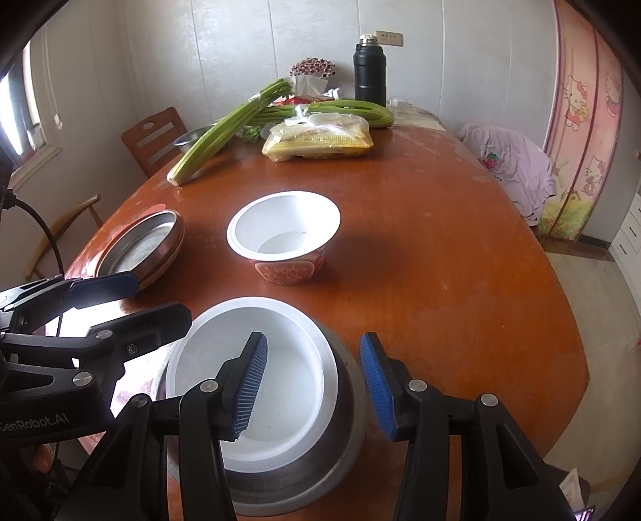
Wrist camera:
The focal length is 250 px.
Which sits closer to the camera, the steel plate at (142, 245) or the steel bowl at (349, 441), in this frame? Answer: The steel bowl.
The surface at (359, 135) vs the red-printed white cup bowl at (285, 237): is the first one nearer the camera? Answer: Nope.
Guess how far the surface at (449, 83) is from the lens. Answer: 79cm.
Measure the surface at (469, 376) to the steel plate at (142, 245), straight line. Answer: 41cm.
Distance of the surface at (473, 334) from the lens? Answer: 19cm.
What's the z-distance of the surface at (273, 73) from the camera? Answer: 88cm.
